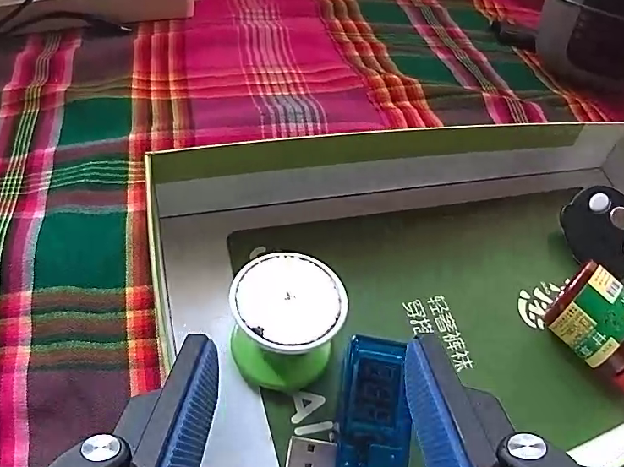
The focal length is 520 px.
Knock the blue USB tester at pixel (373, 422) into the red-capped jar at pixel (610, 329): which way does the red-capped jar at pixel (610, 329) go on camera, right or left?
Right
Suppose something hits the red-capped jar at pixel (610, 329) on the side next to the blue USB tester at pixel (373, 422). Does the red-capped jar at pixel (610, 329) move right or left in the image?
Right
